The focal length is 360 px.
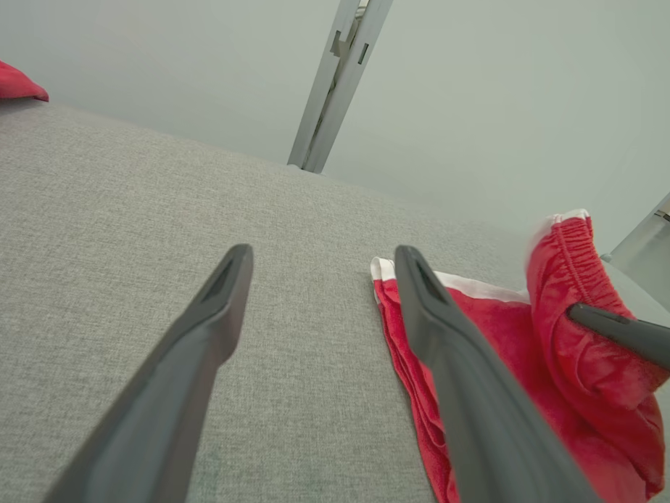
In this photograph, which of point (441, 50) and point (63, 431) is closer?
point (63, 431)

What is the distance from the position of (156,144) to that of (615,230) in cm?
120.8

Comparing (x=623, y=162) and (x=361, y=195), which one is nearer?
(x=361, y=195)

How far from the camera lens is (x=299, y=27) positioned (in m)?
0.573

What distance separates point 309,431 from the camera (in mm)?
181

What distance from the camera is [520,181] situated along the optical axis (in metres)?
0.864

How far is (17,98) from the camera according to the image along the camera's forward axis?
318mm

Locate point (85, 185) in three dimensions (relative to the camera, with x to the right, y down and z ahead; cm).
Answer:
(-18.6, -4.9, 24.8)

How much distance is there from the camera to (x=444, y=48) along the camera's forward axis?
63.8 cm

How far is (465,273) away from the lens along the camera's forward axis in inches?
13.92

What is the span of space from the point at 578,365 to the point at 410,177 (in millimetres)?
627

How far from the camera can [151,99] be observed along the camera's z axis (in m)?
0.596

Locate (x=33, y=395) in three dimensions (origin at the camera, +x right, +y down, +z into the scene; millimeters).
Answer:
(-131, 63, 144)

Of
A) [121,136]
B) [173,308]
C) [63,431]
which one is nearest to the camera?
[63,431]

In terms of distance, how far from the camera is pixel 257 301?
0.750 ft

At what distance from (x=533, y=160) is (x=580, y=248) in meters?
0.710

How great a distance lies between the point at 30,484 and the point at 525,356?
0.289m

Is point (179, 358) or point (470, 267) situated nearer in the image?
point (179, 358)

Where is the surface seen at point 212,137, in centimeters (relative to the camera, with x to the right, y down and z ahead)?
(-23.5, -22.1, 66.0)

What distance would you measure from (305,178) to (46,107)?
0.926 ft

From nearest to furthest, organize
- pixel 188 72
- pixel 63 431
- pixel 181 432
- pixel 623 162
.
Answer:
pixel 181 432, pixel 63 431, pixel 188 72, pixel 623 162

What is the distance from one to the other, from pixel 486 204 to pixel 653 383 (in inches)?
29.31

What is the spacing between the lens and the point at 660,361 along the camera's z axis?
0.190m
